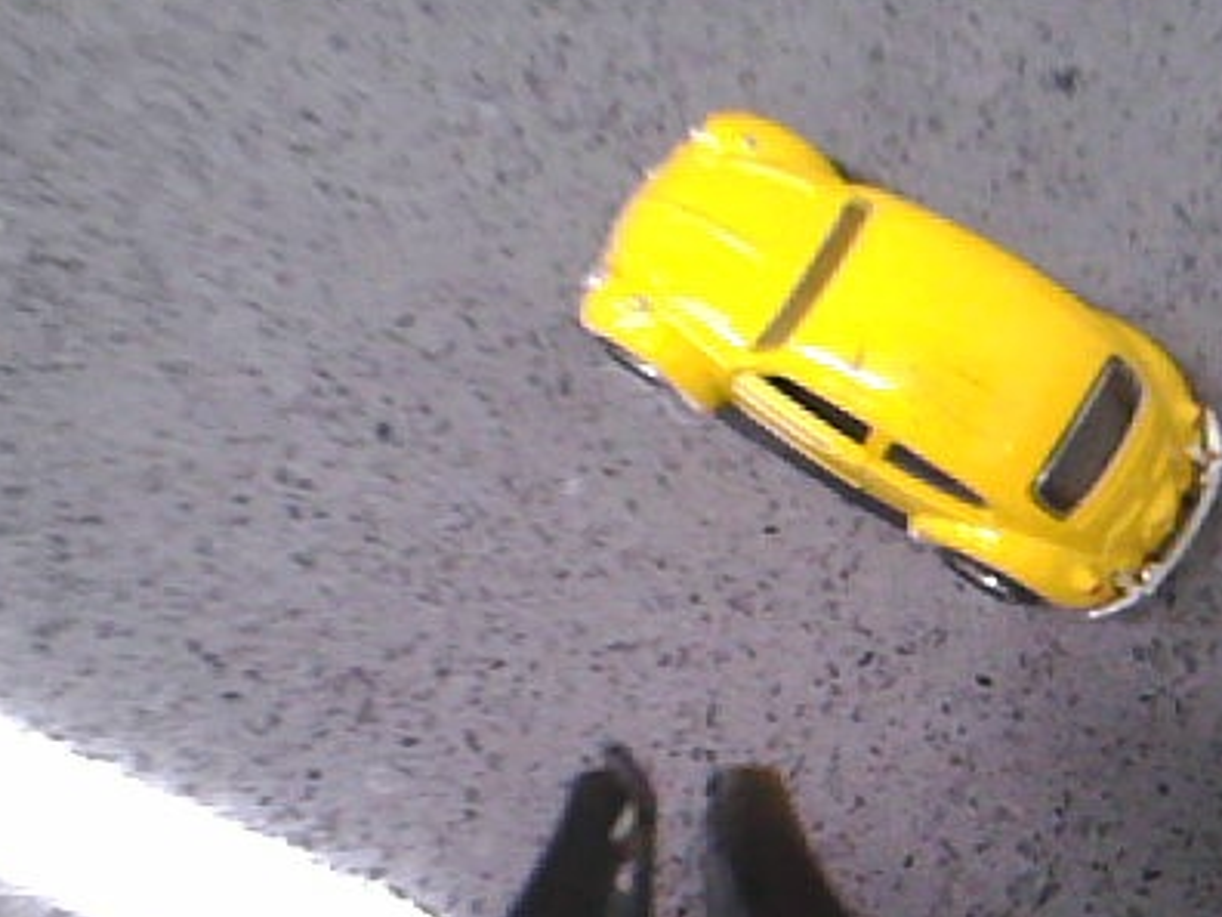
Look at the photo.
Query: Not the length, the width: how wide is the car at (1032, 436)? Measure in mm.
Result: 46 mm.
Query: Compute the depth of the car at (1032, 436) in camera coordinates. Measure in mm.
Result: 230 mm.
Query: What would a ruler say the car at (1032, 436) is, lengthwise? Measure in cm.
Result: 10.8 cm.
